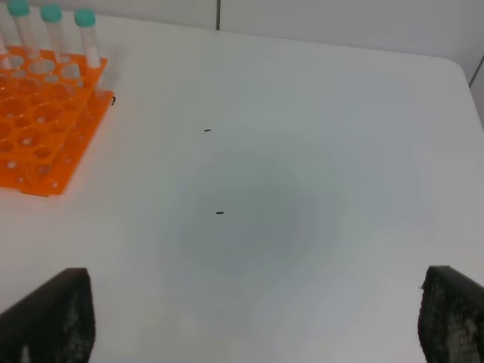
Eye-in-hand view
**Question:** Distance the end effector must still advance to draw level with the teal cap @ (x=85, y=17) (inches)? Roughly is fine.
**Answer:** The approach depth from the fingertips to the teal cap @ (x=85, y=17) is about 16 inches.

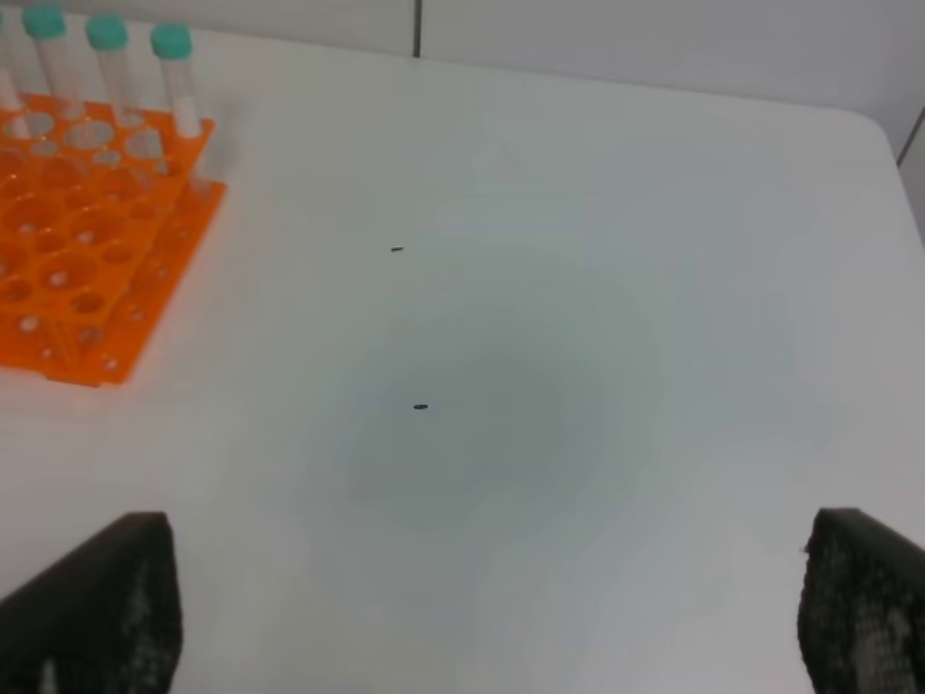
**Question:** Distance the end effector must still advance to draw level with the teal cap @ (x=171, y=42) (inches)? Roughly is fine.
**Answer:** The approach depth from the fingertips to the teal cap @ (x=171, y=42) is about 16 inches.

